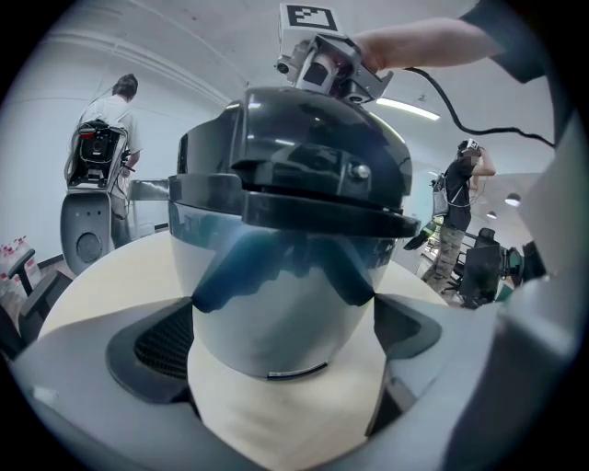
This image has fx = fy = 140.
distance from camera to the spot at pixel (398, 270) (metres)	0.44
